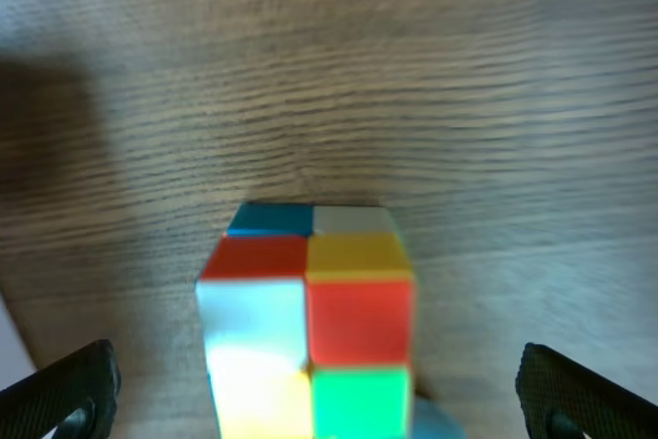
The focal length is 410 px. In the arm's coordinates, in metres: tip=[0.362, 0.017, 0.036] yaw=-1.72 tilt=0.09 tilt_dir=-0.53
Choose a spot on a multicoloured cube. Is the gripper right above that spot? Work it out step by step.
Multicoloured cube: pixel (304, 288)
Where the gripper would land: (320, 361)
Offset right in the image ≈ -0.003 m
Offset up in the image ≈ 0.019 m
Image right, in the arm's axes = (cos(yaw), sin(yaw)) = (cos(-1.72), sin(-1.72)) = (-0.149, -0.989)
Image up, in the arm's axes = (-sin(yaw), cos(yaw)) = (0.989, -0.149)
Move = offset right × image right + offset up × image up = -0.003 × (-0.149, -0.989) + 0.019 × (0.989, -0.149) = (0.019, 0.000) m
Target = tip + move = (0.362, 0.017) + (0.019, 0.000) = (0.381, 0.017) m
Distance to move = √(0.019² + 0.000²) = 0.019 m
Lined up (within 0.02 m)? 0.019 < 0.02, so yes
